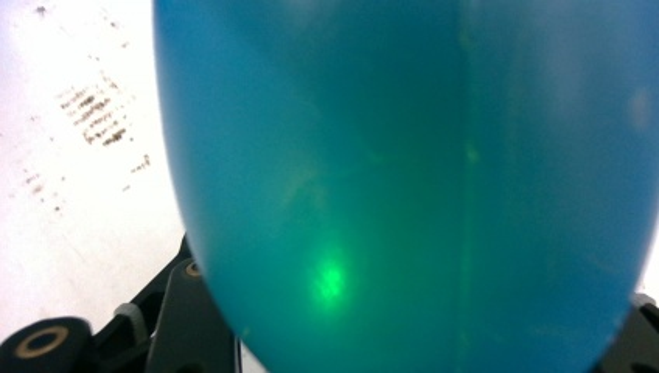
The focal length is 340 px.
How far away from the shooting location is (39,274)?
0.613 ft

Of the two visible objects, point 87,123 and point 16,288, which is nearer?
point 16,288

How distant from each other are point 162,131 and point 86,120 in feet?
0.193

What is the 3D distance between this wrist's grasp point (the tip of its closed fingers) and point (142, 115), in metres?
0.197

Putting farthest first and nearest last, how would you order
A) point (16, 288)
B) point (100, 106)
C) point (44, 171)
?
point (100, 106) → point (44, 171) → point (16, 288)

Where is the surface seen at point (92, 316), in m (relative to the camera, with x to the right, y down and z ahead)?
(-0.124, 0.068, 0.176)

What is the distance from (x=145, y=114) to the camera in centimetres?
23.8

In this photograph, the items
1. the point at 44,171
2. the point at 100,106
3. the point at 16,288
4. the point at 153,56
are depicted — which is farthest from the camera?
the point at 153,56

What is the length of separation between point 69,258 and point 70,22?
0.223m

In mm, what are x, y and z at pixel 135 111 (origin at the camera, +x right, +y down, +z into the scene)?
(-137, -55, 240)

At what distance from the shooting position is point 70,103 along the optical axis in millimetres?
245

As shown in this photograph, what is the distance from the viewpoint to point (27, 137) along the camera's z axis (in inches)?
9.13

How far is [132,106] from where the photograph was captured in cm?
24.2

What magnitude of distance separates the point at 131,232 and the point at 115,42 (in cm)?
17.6

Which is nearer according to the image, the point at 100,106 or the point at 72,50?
the point at 100,106

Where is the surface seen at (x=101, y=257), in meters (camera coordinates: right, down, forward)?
(-0.129, 0.040, 0.191)

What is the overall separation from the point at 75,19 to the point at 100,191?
18.7 centimetres

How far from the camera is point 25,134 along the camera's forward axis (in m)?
0.233

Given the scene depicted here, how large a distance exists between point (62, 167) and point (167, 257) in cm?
10.3

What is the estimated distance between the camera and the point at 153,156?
8.72 inches

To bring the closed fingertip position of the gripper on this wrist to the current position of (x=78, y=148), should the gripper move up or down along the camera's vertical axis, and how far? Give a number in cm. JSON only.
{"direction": "up", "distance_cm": 3.5}

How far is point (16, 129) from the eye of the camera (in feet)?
0.771

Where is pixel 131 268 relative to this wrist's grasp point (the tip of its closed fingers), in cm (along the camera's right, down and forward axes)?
(-11.9, 3.7, 7.5)

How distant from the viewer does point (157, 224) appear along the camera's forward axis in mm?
199

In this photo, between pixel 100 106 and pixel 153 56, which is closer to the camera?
pixel 100 106

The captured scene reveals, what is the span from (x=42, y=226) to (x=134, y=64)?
136 millimetres
